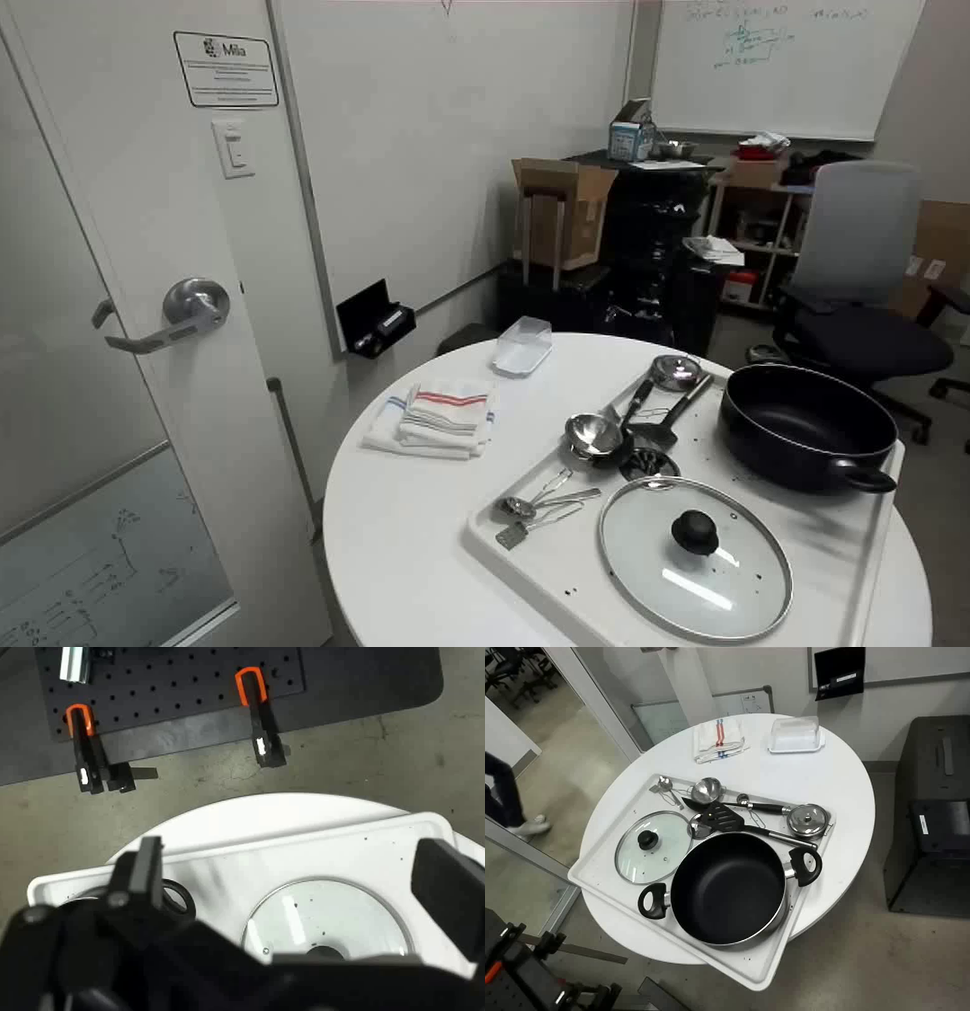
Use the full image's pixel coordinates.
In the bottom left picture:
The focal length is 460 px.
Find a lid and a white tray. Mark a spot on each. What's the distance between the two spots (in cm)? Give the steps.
Lid: pixel (330, 916), depth ≈ 68.3 cm
White tray: pixel (375, 845), depth ≈ 65.7 cm
Gap across the image ≈ 12.2 cm
Depth gap = 68.3 - 65.7 = 2.6 cm
Distance = sqrt(gap across the image^2 + depth gap^2) = sqrt(12.2^2 + 2.6^2) = 12.5 cm
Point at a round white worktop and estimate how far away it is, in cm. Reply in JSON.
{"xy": [261, 815], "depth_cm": 69.2}
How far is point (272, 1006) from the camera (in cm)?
7.5
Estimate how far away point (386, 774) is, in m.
1.304
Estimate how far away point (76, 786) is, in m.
1.561
